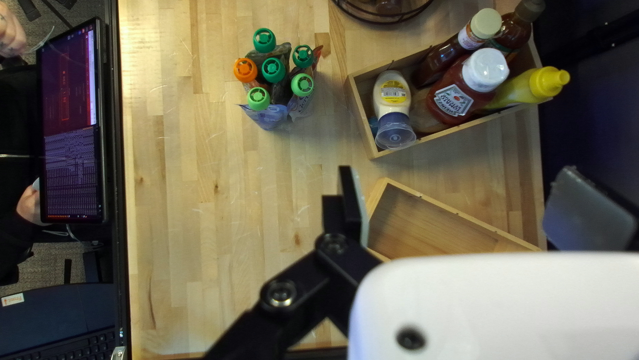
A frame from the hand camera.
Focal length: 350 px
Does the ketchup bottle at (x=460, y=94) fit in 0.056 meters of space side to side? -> No
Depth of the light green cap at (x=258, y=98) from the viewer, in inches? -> Approximately 19.3 inches
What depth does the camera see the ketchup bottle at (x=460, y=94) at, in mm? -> Approximately 501 millimeters
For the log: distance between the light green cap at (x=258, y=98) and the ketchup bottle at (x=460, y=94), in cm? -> Approximately 28.7 centimeters
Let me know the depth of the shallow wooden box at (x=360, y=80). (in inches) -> Approximately 23.9 inches
